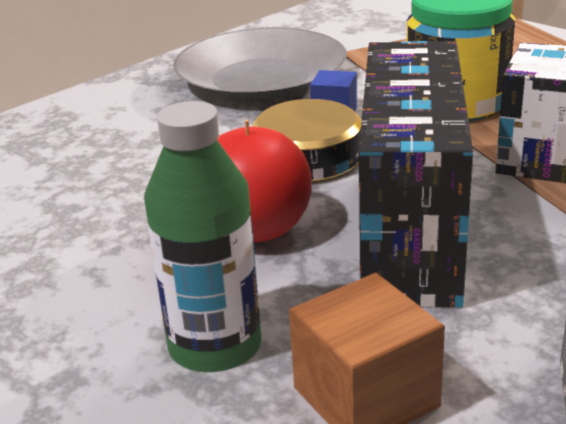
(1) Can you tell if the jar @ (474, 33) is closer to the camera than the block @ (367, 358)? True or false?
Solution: False
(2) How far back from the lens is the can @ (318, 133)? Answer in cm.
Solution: 64.5
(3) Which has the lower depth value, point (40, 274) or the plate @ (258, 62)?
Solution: point (40, 274)
